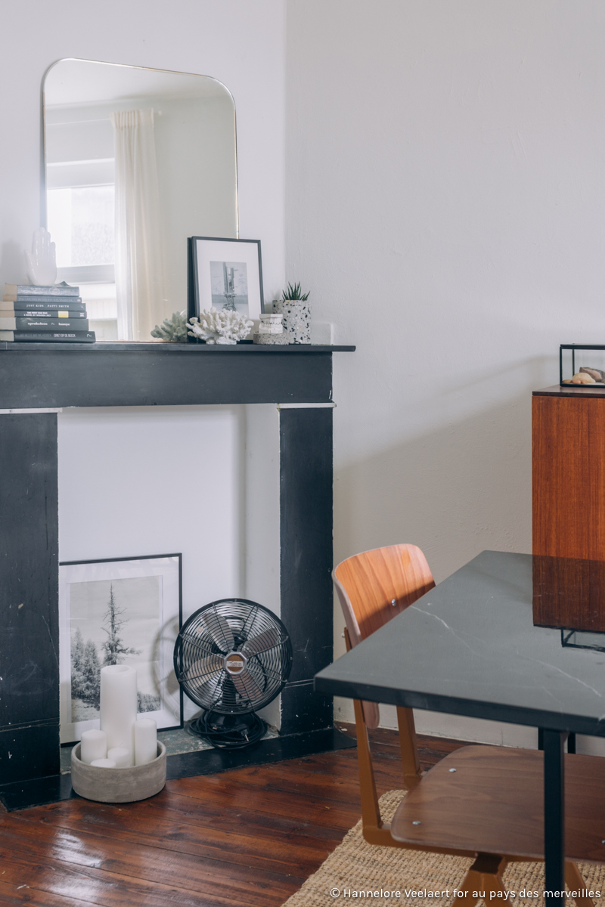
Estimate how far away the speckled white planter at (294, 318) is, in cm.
286.9
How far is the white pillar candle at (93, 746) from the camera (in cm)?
248.6
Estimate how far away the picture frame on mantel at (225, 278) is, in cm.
285.4
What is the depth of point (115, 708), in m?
2.53
